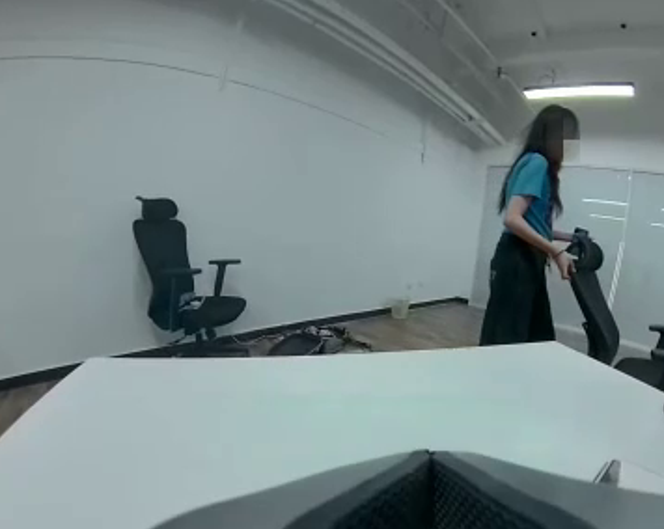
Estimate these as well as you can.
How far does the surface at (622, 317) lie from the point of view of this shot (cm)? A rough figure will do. Close to 227 cm.
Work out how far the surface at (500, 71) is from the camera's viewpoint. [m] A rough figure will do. 2.35 m or so.
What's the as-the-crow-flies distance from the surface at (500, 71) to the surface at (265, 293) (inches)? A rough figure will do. Roughly 124 in.
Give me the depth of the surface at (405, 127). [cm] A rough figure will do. The camera is 320 cm from the surface at (405, 127).
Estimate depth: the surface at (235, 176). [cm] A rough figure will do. It's about 230 cm away.
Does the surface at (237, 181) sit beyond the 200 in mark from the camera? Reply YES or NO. NO
